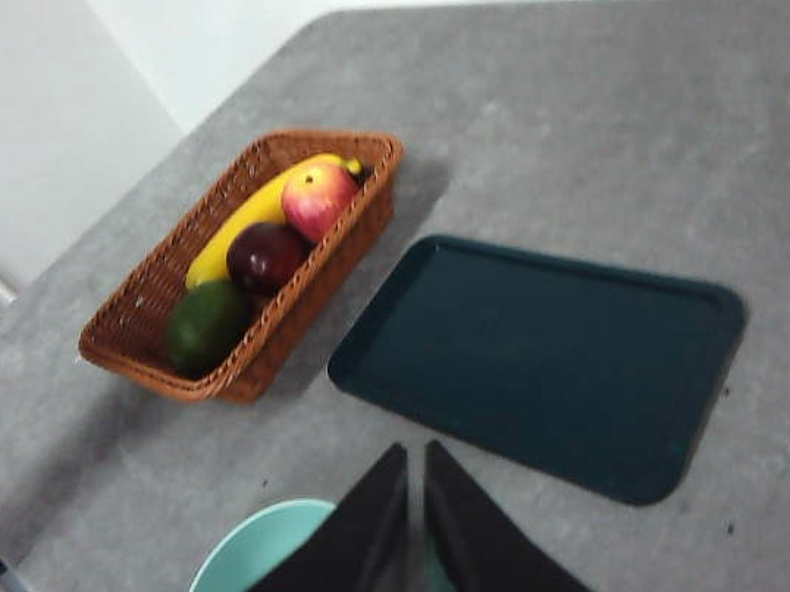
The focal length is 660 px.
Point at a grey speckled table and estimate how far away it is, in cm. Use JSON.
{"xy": [665, 146], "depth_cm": 54.7}
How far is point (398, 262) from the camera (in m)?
0.571
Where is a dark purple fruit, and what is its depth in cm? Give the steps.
Location: (265, 257)
Opposite edges: (239, 287), (288, 227)
Apparent size = √((288 - 239)² + (287 - 227)²) = 77 px
Actual size ≈ 6.6 cm
Distance from the camera = focal length × actual size / apparent size = 660 × 6.6 / 77 = 56.6 cm
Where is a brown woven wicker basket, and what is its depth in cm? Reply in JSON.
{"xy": [314, 290], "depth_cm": 54.2}
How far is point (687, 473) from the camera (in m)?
0.374
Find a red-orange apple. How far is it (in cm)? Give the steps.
Location: (319, 197)
Opposite edges: (292, 225), (341, 167)
Apparent size = √((341 - 292)² + (225 - 167)²) = 76 px
Actual size ≈ 6.7 cm
Distance from the camera = focal length × actual size / apparent size = 660 × 6.7 / 76 = 58.2 cm
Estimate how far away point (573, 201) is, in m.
0.545
